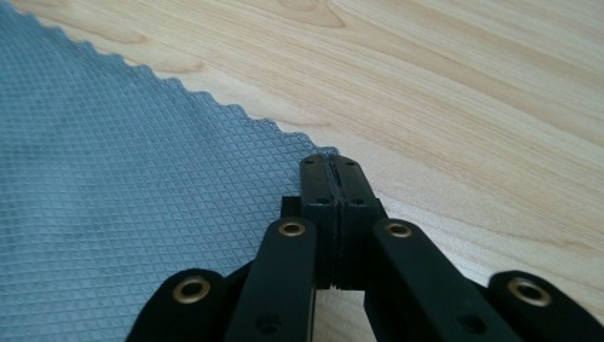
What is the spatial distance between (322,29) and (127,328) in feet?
0.503

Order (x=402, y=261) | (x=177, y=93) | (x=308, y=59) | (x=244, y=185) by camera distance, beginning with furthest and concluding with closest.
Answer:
(x=308, y=59) > (x=177, y=93) > (x=244, y=185) > (x=402, y=261)

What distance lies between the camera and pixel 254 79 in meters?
0.143

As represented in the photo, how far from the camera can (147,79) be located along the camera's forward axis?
13.6 centimetres

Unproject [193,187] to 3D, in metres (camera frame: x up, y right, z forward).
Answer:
(-0.006, -0.041, 0.117)

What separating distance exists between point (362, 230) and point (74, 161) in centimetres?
11.2

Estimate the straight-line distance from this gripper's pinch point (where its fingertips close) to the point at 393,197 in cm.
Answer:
3.0

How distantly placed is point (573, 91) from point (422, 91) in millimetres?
81

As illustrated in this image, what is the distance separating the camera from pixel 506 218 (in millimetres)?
123

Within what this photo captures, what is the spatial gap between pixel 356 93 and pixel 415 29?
58mm

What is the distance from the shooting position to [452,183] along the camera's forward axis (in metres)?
0.128

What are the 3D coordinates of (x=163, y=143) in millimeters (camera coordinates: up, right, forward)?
(11, -55, 124)

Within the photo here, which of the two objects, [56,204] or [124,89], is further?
[124,89]

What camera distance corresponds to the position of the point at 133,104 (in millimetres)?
129

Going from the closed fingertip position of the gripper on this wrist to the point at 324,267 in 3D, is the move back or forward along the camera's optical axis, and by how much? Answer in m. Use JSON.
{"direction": "back", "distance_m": 0.032}

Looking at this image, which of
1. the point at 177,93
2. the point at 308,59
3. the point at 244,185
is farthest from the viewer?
the point at 308,59

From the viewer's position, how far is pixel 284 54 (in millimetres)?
151

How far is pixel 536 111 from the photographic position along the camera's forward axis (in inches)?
5.83

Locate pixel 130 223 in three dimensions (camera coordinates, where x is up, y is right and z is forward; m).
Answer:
(-0.019, -0.061, 0.110)

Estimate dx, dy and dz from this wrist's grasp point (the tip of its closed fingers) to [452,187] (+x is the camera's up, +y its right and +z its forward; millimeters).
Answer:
(0, 53, 14)

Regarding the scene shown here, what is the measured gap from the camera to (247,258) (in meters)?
0.090

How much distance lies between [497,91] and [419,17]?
0.059 m

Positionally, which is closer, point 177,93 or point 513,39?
point 177,93

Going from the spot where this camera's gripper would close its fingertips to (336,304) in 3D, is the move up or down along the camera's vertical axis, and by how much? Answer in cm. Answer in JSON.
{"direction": "down", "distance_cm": 3.9}

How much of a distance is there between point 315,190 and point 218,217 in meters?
0.033

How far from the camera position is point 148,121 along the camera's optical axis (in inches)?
4.98

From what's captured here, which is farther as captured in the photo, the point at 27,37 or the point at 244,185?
the point at 27,37
